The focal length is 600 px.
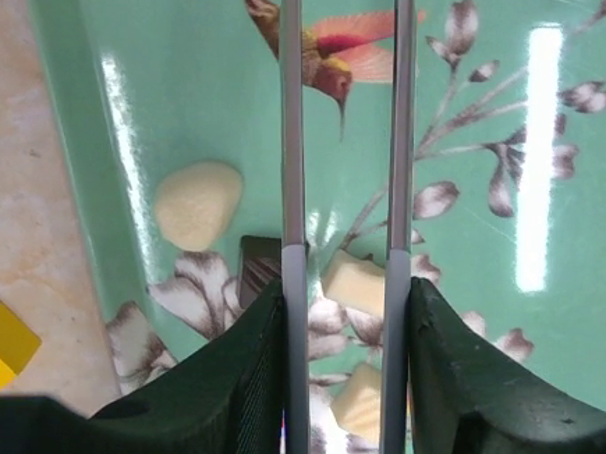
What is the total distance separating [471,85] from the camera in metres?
0.218

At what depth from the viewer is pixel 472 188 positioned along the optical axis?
0.232 m

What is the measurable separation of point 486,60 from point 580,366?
14.5 centimetres

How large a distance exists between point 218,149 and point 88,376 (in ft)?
0.380

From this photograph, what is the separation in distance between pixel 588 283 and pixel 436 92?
107 millimetres

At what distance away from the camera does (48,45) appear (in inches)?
7.97

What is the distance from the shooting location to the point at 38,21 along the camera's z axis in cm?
19.9

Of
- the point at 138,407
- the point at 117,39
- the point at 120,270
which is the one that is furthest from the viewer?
the point at 120,270

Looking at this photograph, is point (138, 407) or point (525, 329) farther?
point (525, 329)

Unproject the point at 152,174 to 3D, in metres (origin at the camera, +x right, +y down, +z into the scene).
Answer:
(-0.056, -0.020, 0.230)

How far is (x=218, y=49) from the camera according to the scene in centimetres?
21.4

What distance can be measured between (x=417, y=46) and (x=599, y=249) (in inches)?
4.54

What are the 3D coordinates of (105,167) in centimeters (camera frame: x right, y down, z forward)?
(-7.1, -2.2, 22.5)

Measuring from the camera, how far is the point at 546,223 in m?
0.238

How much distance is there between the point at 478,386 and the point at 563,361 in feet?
0.673

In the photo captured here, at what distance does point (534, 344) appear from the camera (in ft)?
0.846

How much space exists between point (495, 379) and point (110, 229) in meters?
0.177

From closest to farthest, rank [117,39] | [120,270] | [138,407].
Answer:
[138,407] < [117,39] < [120,270]

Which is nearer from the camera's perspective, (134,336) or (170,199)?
(170,199)

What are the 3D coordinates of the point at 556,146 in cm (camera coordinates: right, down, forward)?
(9.9, -3.1, 22.7)

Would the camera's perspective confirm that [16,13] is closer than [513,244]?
Yes

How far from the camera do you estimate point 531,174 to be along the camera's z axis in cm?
23.1

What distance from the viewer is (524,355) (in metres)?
0.260
